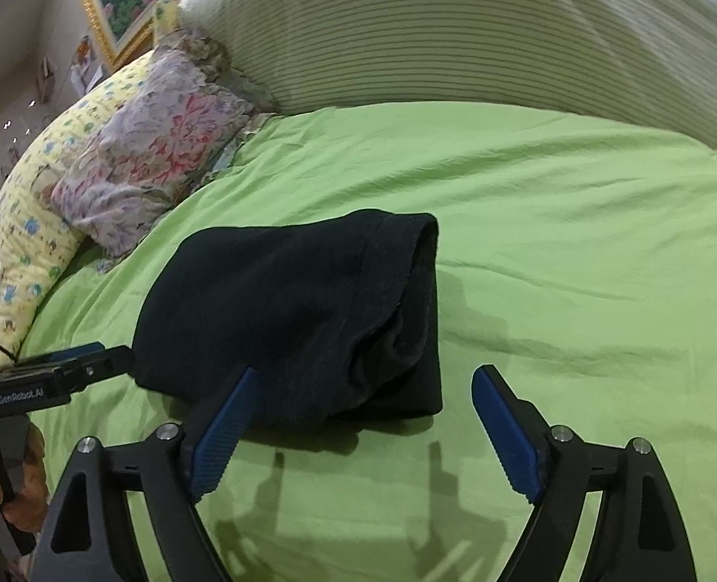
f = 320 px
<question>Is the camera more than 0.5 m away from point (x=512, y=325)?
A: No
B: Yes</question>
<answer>A</answer>
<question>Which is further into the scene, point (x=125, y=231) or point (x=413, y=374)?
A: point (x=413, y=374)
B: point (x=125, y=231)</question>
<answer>B</answer>
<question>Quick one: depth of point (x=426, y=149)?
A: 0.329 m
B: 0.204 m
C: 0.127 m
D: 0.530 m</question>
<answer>A</answer>
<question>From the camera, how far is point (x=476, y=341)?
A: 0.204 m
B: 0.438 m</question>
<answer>A</answer>
